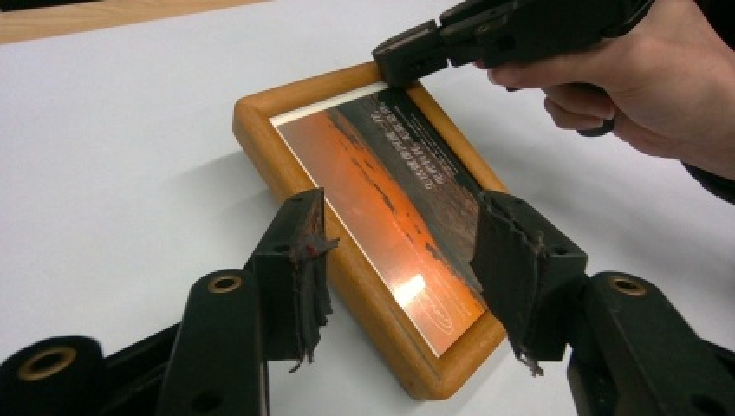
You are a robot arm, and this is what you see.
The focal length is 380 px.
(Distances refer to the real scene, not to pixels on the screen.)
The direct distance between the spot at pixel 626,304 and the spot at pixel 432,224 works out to 13.7 cm.
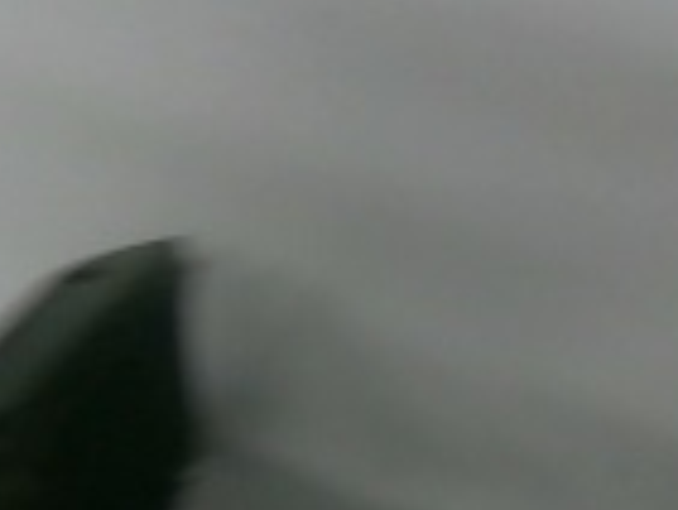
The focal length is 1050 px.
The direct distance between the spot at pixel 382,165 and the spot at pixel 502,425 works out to 3.4 cm.
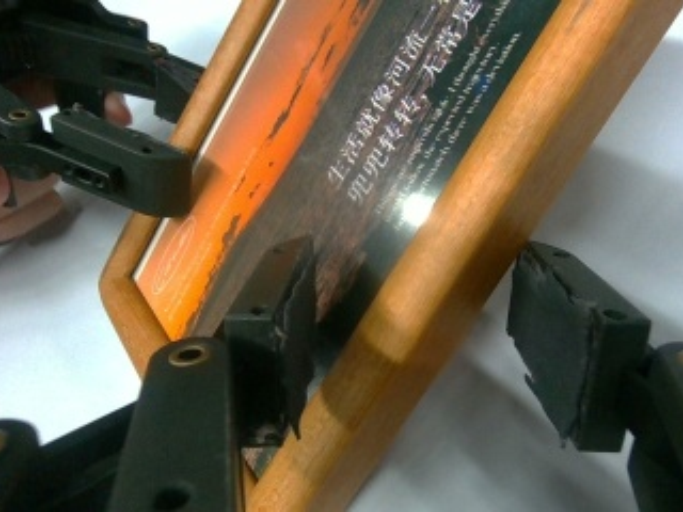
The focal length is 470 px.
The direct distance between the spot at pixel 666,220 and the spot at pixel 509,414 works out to 6.6 cm.
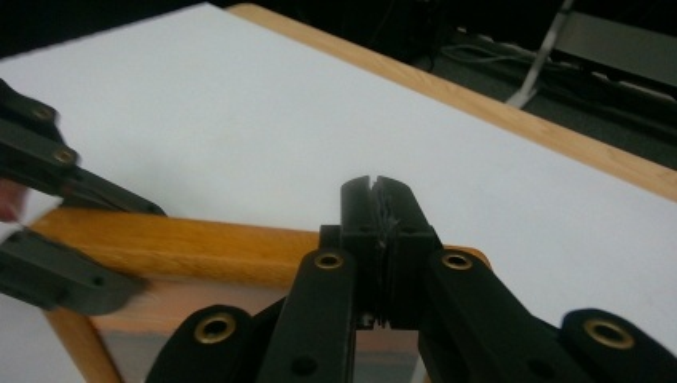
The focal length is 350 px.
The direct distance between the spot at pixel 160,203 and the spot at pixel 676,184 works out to 50.8 cm.
